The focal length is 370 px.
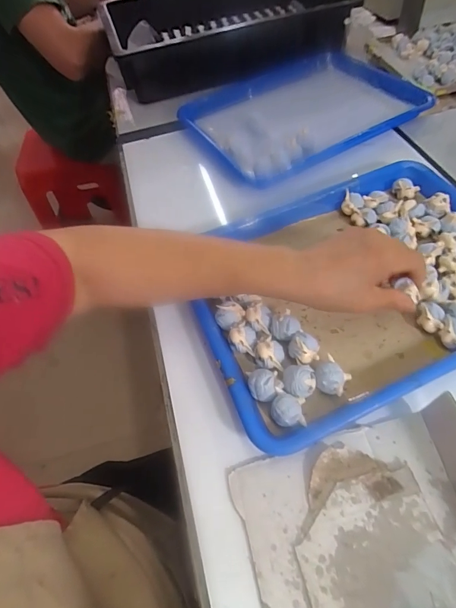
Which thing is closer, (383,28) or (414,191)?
(414,191)

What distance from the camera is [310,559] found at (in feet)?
0.860

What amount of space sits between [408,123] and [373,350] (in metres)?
0.401

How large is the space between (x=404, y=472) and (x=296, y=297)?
155 millimetres

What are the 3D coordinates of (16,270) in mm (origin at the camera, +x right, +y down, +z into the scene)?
(-142, -23, 252)

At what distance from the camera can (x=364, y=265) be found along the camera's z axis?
0.980 ft

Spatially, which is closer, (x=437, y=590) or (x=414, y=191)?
(x=437, y=590)

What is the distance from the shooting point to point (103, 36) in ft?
2.221

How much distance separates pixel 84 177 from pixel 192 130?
0.780 m

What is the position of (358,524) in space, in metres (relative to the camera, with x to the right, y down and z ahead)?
(0.094, 0.158, 0.271)

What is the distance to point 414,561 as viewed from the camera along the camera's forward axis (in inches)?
10.06

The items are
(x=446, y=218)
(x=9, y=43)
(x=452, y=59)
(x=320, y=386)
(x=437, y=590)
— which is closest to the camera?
(x=437, y=590)

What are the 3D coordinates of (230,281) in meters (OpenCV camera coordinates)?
(0.003, -0.020, 0.316)

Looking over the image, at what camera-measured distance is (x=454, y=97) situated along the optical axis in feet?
1.956

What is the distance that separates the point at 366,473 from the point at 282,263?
175 mm

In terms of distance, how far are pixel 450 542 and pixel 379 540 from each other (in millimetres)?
48

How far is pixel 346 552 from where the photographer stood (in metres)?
0.262

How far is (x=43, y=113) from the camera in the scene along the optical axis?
939mm

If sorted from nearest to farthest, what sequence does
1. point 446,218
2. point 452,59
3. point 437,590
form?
point 437,590, point 446,218, point 452,59

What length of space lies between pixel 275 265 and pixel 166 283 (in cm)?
9.4

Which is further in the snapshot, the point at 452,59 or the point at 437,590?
the point at 452,59

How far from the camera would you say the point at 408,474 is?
0.922ft

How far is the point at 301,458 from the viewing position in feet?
0.983
